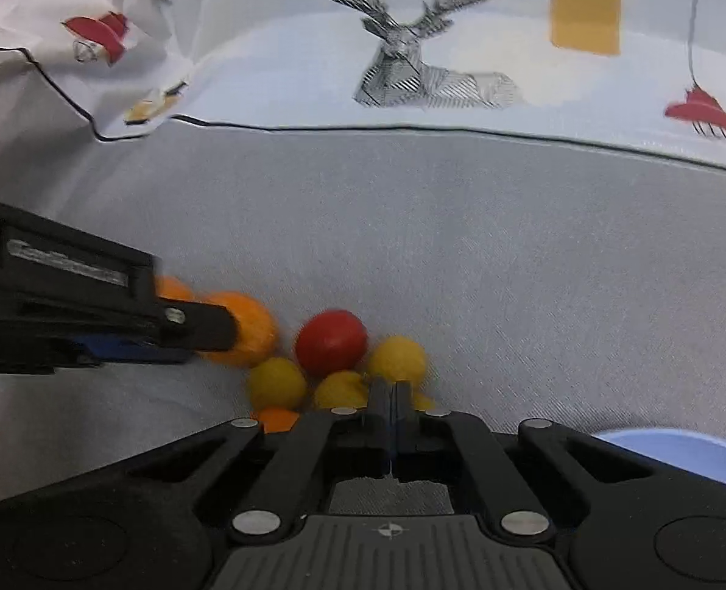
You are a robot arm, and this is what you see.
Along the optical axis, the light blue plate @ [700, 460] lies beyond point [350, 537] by 8.0 centimetres.
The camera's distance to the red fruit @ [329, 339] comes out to 19.8 centimetres.
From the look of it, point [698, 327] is 18.2 centimetres from the camera.
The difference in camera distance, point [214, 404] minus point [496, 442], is 12.5 centimetres.
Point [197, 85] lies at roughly 36.5 centimetres from the camera.
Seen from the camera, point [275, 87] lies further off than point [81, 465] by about 14.1 centimetres.
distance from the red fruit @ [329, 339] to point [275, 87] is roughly 24.2 centimetres
